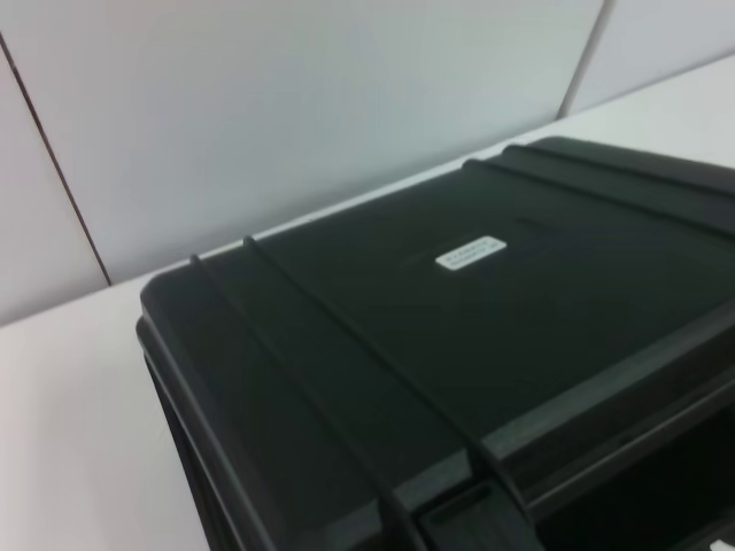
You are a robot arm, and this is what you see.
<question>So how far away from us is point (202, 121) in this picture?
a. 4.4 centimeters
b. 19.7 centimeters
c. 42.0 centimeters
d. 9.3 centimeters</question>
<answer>c.</answer>
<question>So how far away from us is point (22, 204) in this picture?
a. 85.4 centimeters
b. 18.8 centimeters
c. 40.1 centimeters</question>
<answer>c.</answer>
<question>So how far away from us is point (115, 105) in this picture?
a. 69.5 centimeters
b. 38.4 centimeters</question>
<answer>b.</answer>
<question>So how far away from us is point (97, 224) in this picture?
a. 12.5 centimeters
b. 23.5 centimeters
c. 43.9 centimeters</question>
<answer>c.</answer>
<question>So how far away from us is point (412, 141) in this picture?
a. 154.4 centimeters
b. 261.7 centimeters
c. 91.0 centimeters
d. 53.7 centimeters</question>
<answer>d.</answer>
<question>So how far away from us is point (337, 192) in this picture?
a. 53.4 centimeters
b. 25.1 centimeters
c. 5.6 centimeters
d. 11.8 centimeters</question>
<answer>a.</answer>
